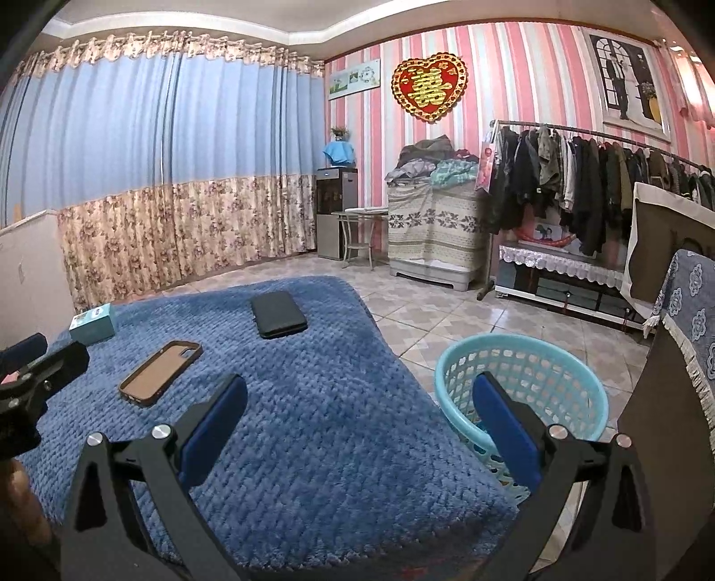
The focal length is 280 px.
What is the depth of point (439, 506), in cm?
16.2
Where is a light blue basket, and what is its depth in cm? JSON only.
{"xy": [542, 376], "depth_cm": 36.9}
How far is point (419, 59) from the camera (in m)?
2.003
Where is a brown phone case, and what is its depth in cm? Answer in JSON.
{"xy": [152, 378], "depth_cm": 28.5}
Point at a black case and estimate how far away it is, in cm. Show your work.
Pixel: (276, 313)
Edges: (254, 320), (299, 308)
Size in the image = √((299 − 254)² + (320 − 308)²) = 47 px
True size ≈ 8.2 cm
Depth = focal length × true size ÷ size in the image = 280 × 8.2 ÷ 47 = 48.9 cm
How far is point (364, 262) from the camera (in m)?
2.867
